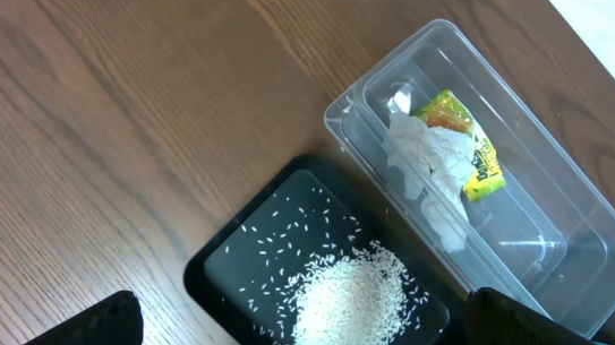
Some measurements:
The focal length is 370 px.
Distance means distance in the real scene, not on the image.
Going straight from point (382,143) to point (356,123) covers 0.052 m.
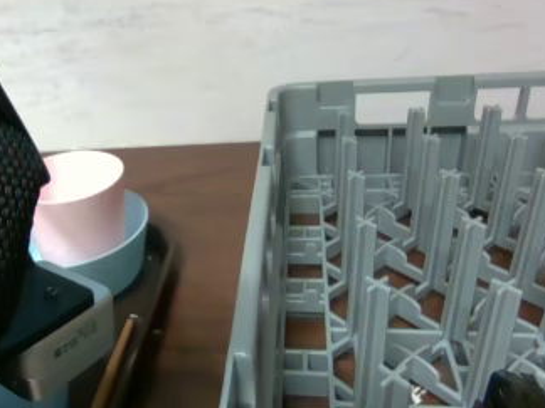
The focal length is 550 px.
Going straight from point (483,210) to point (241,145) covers 0.260 m.
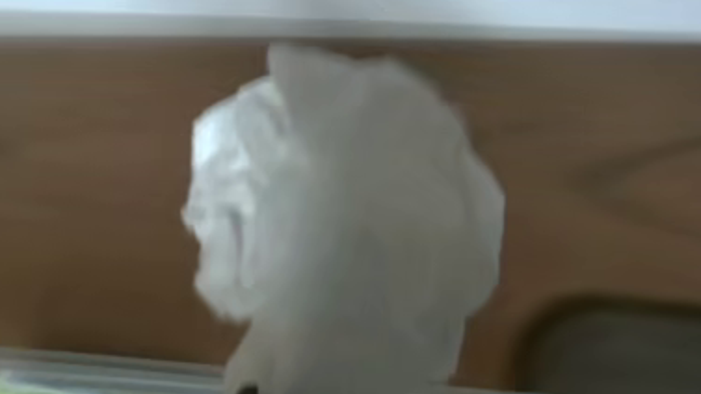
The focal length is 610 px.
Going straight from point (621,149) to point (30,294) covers 0.362 m.
